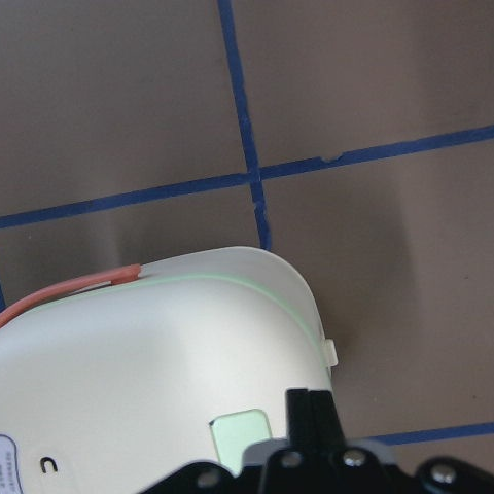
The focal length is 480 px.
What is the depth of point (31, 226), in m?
0.402
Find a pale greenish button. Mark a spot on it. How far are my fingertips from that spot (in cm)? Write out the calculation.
Where the fingertips would meet: pixel (309, 422), depth ≈ 16.0 cm
Pale greenish button: pixel (235, 431), depth ≈ 21.1 cm
Forward = object depth − fingertip depth = 21.1 − 16.0 = 5.1 cm
Right of the fingertips ≈ -2.9 cm
Down from the fingertips ≈ 2.3 cm
Total distance = √(forward² + right² + down²) = √(5.1² + (-2.9)² + 2.3²) = 6.3 cm
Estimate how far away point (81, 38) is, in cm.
37.4
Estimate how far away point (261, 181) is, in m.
0.379
